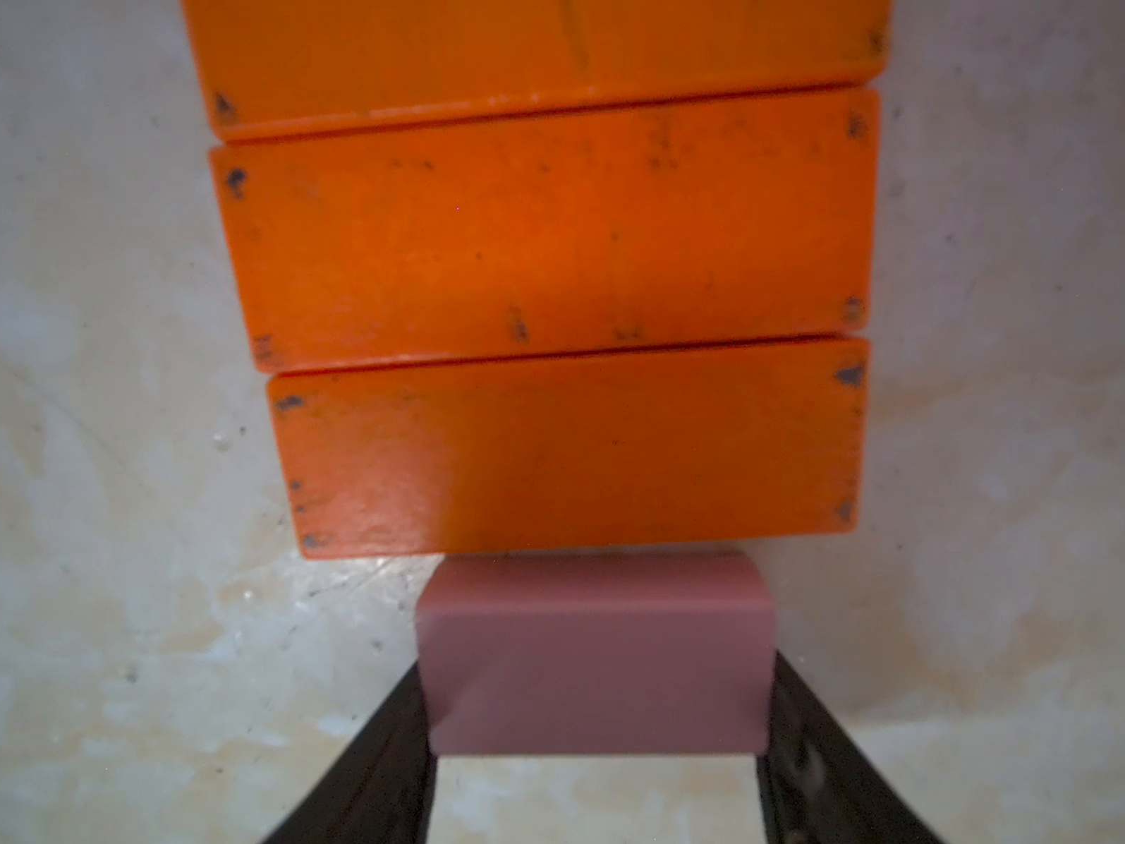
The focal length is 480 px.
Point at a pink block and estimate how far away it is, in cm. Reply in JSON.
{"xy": [575, 654], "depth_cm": 7.9}
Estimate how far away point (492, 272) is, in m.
0.068
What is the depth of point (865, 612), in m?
0.094
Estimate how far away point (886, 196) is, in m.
0.078
